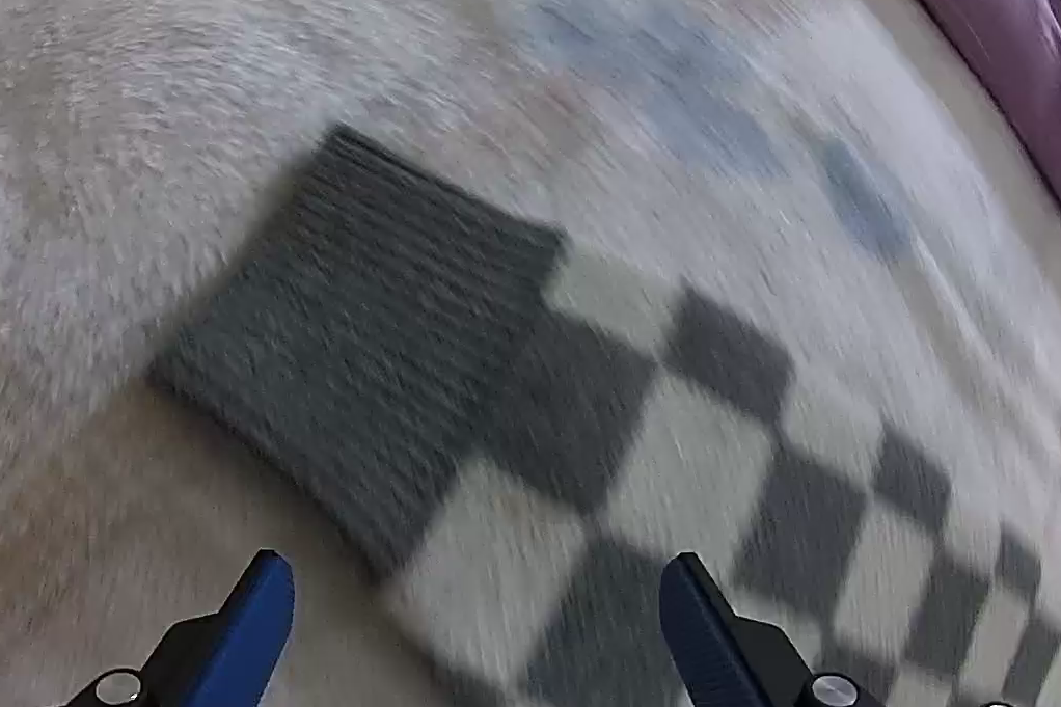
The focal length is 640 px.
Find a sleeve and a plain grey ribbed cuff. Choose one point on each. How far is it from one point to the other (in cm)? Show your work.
Sleeve: pixel (685, 478), depth ≈ 16.3 cm
Plain grey ribbed cuff: pixel (364, 331), depth ≈ 14.5 cm
Difference in the image plane ≈ 8.9 cm
Depth difference = 16.3 - 14.5 = 1.8 cm
Straight-line distance = sqrt(difference in the image plane^2 + depth difference^2) = sqrt(8.9^2 + 1.8^2) = 9.1 cm
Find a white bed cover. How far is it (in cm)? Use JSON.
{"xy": [61, 143], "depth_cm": 13.2}
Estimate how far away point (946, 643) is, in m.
0.183
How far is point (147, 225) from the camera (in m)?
0.136
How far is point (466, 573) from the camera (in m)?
0.142
